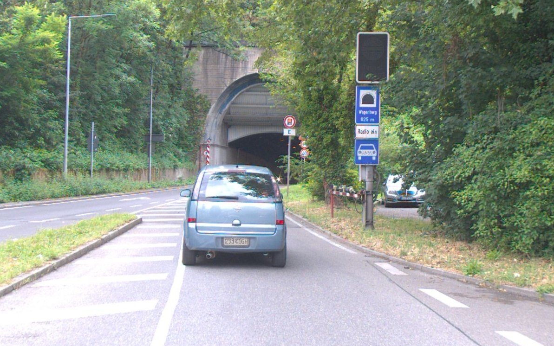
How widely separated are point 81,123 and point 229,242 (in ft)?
117

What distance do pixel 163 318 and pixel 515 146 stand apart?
7616 millimetres

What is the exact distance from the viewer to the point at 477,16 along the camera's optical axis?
1338 centimetres

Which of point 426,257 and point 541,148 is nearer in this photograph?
point 541,148

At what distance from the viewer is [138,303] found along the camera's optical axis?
8479 mm

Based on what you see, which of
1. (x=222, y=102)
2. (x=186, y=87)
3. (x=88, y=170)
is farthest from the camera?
(x=222, y=102)

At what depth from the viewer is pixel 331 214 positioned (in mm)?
23107

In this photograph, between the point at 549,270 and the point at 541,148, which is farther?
the point at 541,148

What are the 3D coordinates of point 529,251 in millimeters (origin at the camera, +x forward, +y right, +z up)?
(12607, 4263, -1262)

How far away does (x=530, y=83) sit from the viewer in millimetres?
13585

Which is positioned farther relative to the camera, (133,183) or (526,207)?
(133,183)

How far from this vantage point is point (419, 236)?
15.7m

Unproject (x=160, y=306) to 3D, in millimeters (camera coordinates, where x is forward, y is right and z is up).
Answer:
(8281, -1271, -1394)

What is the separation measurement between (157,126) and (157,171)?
26.2ft

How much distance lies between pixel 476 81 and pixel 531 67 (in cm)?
100

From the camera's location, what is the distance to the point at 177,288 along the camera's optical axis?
9.68m

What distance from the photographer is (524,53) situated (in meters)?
13.6

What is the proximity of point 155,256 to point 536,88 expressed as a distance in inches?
293

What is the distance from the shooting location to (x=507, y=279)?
10.9 meters

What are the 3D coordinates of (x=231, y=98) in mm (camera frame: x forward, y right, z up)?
(75199, -4523, 7179)

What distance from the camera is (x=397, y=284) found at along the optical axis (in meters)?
10.9

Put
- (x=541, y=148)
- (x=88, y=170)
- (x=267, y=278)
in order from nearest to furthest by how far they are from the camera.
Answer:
(x=267, y=278), (x=541, y=148), (x=88, y=170)

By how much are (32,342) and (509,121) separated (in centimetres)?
935
